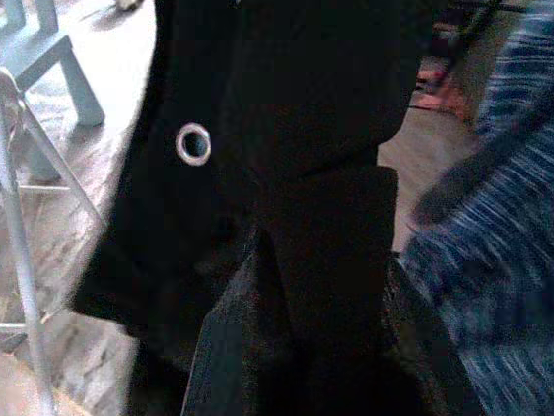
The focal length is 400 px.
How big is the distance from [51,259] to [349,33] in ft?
3.258

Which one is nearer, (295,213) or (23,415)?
(295,213)

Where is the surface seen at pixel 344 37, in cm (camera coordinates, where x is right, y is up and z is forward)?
(1.1, 2.7, 6.4)

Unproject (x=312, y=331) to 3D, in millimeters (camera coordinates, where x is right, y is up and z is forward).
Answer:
(5, -19, 60)

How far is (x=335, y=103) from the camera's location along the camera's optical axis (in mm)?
64

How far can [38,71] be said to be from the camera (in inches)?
36.83

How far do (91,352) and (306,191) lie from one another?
0.856 metres

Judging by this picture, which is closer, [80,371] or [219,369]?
[219,369]

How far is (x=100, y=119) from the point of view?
1220 mm

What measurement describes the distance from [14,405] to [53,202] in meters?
0.474

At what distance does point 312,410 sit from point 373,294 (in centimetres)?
1.9

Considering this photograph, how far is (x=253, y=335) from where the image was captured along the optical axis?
0.058m

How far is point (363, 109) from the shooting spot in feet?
0.208

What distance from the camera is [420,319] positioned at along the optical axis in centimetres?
6.2

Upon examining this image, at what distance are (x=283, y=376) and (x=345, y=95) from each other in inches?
1.72

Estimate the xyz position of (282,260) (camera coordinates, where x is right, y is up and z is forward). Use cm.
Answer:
(0.1, -0.8, 6.2)

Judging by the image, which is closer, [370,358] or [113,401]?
[370,358]

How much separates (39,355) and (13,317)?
0.221 metres

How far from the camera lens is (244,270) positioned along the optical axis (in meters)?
0.067

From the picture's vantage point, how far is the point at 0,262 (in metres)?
0.882

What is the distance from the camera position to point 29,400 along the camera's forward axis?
2.351 feet
